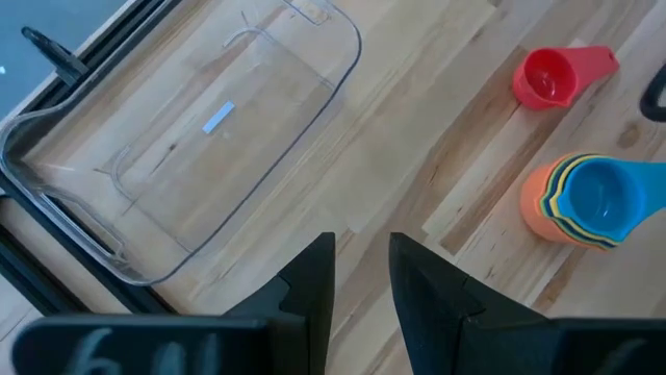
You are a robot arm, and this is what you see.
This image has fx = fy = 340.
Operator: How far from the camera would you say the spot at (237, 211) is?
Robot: 34.4 centimetres
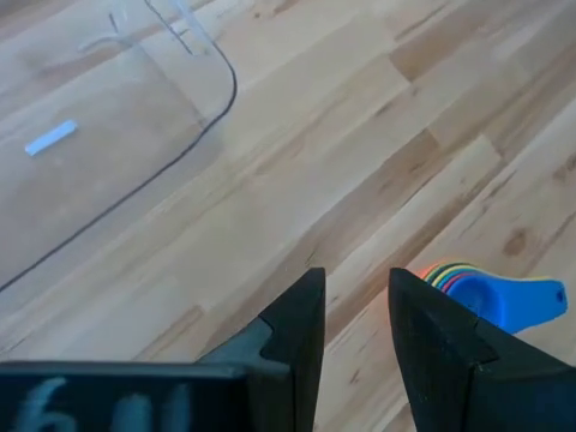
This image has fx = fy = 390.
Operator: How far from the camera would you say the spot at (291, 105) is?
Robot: 37.1 centimetres
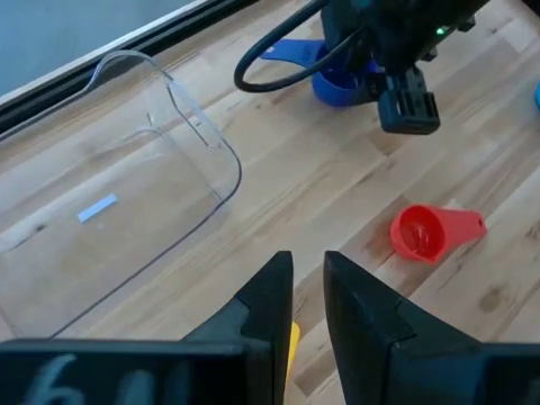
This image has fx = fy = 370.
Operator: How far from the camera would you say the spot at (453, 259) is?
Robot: 41.0 centimetres
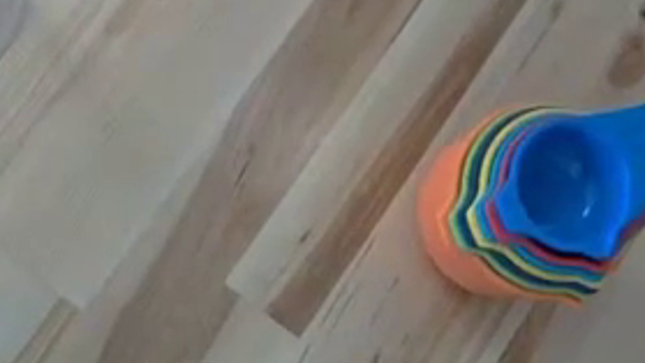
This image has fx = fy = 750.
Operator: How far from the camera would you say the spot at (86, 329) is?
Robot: 31.9 centimetres
